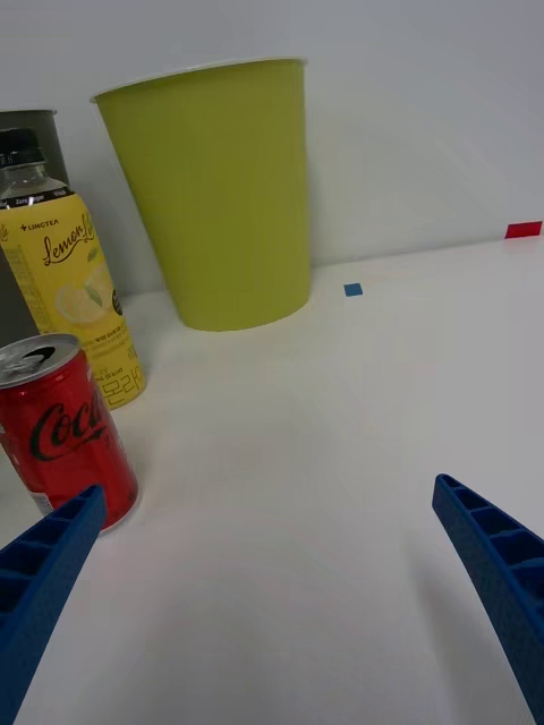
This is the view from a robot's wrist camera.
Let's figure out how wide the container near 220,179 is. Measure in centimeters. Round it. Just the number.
17
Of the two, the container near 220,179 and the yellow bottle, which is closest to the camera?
yellow bottle
